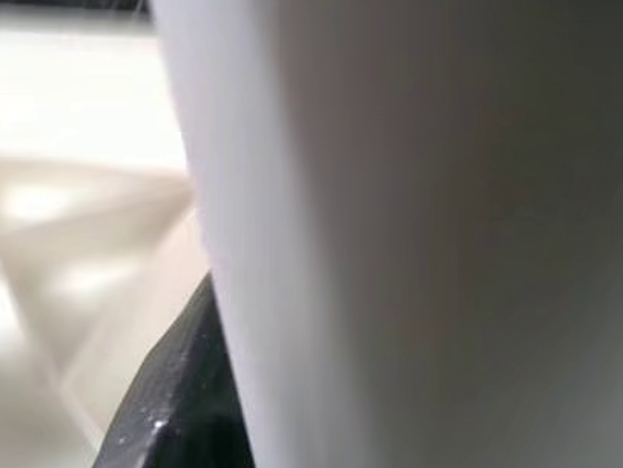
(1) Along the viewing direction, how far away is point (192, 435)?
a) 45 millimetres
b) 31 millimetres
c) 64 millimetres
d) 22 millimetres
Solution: c)
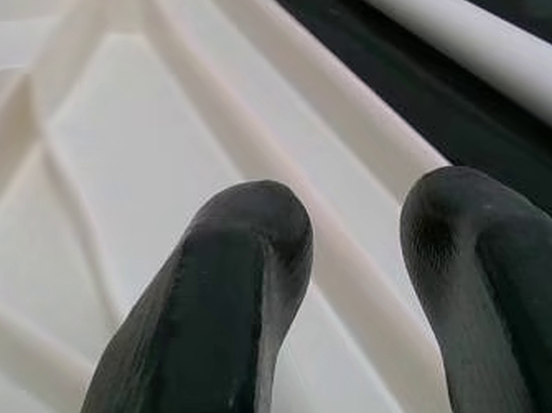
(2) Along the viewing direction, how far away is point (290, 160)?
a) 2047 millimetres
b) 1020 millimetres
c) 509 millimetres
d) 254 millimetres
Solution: d)
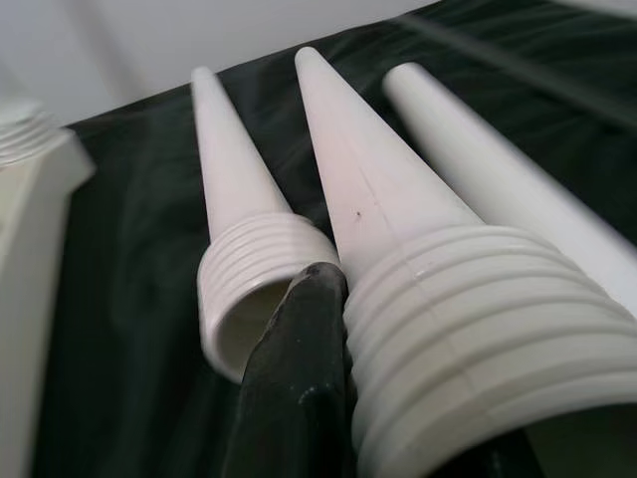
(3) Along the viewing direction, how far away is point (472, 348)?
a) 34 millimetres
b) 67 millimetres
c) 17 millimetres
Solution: b)
